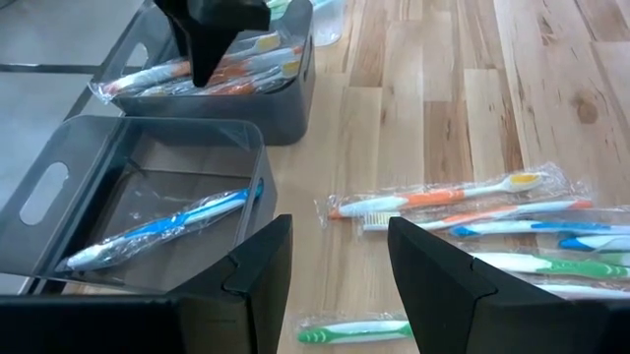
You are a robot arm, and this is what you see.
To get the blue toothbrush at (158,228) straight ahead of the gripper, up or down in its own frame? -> Down
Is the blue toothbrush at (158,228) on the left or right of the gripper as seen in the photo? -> Left
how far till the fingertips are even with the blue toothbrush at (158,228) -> 156 mm
